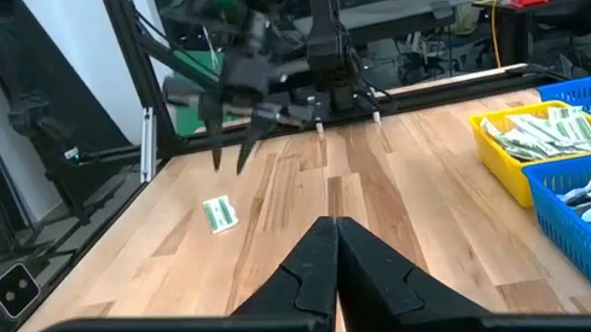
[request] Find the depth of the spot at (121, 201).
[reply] 0.644 m
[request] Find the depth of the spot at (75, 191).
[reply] 2.874 m
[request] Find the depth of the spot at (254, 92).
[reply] 0.454 m
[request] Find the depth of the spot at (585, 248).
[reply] 0.274 m
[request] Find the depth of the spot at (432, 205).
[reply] 0.429 m
